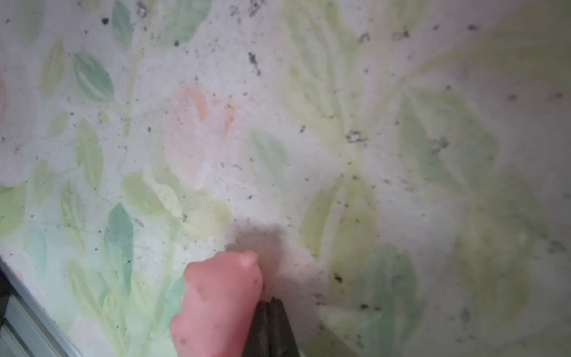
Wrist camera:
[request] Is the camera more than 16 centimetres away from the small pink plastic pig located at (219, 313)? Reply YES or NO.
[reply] NO
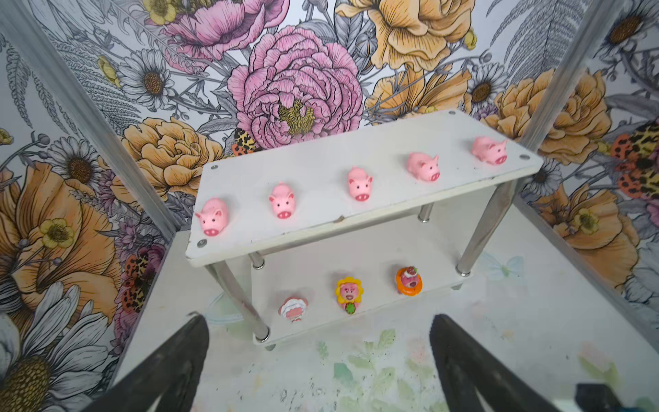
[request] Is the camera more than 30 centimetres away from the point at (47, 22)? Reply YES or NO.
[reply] YES
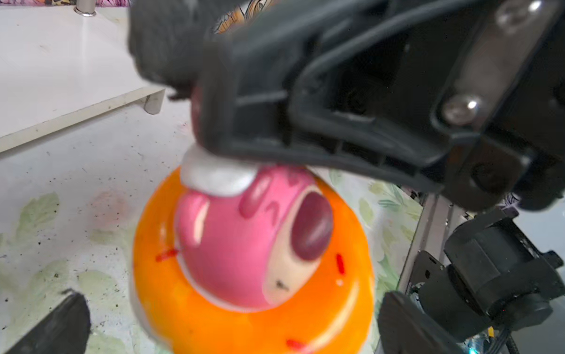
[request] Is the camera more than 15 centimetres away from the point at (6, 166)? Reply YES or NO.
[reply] YES
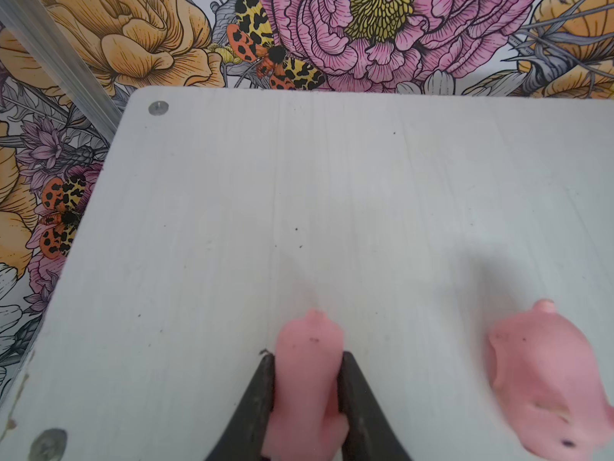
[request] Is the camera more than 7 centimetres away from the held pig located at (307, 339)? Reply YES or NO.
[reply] YES
